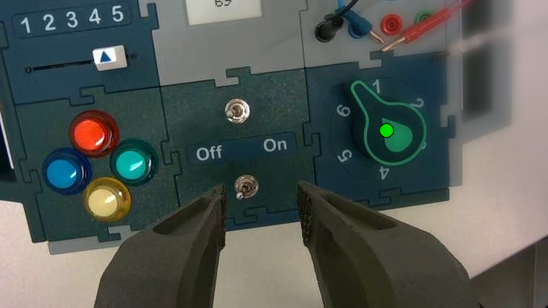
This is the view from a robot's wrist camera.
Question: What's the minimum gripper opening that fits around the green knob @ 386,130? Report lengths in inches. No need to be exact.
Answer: 2 inches

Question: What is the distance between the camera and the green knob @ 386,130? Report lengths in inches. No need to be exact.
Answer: 8 inches

